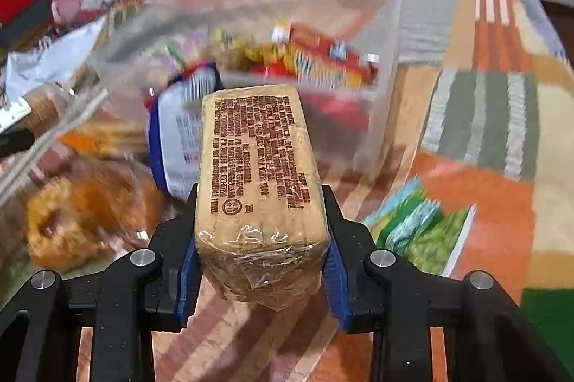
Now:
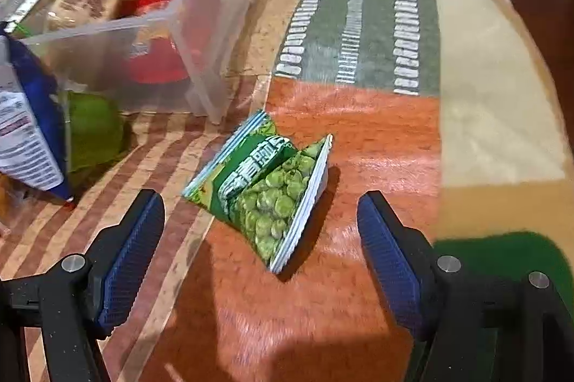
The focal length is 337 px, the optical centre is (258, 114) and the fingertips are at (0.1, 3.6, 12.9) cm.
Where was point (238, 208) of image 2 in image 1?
[407, 252]
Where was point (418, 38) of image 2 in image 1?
[524, 133]
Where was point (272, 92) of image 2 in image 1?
[416, 162]
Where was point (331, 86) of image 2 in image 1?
[461, 163]
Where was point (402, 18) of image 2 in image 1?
[514, 114]
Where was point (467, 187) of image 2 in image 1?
[548, 253]
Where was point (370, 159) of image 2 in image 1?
[487, 225]
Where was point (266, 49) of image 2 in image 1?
[412, 122]
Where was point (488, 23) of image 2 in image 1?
[573, 126]
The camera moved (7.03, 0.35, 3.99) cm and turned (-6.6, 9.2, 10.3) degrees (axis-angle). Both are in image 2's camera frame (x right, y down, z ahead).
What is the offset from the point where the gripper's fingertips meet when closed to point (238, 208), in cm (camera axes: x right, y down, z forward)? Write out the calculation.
Match in image 1: (407, 252)
Lens distortion: too large to triangulate
Depth ≈ 13.1 cm
Right of the camera = (x - centre x) · depth / focal length = (238 - 258) · 13.1 / 337 = -0.8 cm
Down from the camera = (y - centre y) · depth / focal length = (208 - 114) · 13.1 / 337 = 3.7 cm
From the fingertips = (right, down, depth) - fingertips = (-0.8, 3.7, 13.1) - (0.1, 3.6, 12.9) = (-0.9, 0.1, 0.2) cm
Between the fingers? yes
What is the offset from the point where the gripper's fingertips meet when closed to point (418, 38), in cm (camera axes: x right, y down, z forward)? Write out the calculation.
Match in image 1: (524, 133)
Lens distortion: too large to triangulate
Depth ≈ 18.9 cm
Right of the camera ≈ 9.9 cm
Down from the camera ≈ -4.8 cm
From the fingertips = (right, down, depth) - fingertips = (9.9, -4.8, 18.9) - (0.1, 3.6, 12.9) = (9.8, -8.4, 6.0) cm
Between the fingers? no
